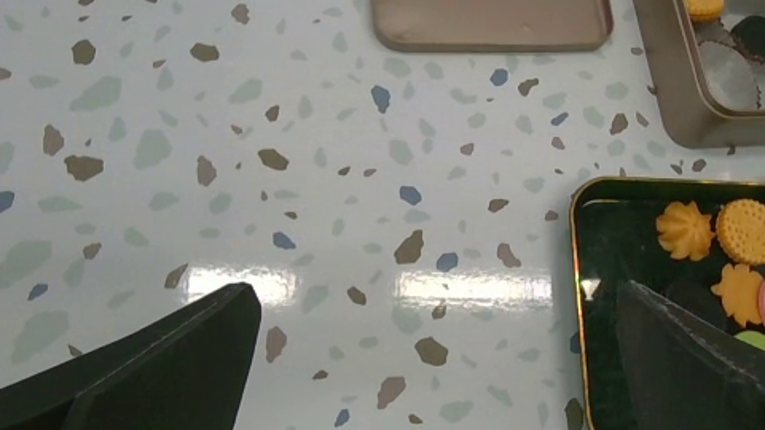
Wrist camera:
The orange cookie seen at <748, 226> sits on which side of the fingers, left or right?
right
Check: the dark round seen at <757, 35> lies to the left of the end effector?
No.
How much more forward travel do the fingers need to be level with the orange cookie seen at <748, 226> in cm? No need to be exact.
19
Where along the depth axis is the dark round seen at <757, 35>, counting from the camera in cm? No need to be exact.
50
